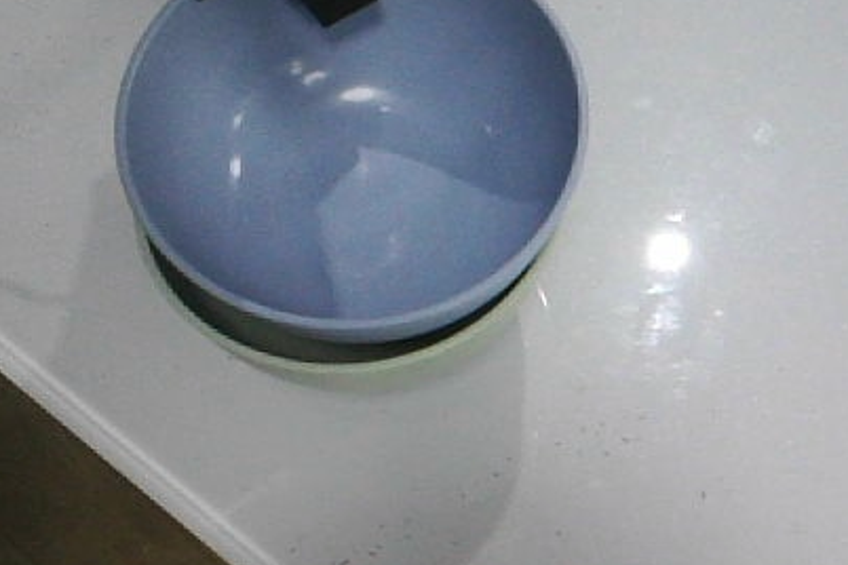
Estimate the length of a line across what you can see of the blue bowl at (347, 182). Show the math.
Actual size ≈ 13.6 cm
Edge pixels: (145, 228), (571, 57)
Size in the image = √((571 - 145)² + (228 - 57)²) = 459 px
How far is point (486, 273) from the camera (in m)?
0.343
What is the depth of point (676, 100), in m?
0.416
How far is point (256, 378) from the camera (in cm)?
36.7
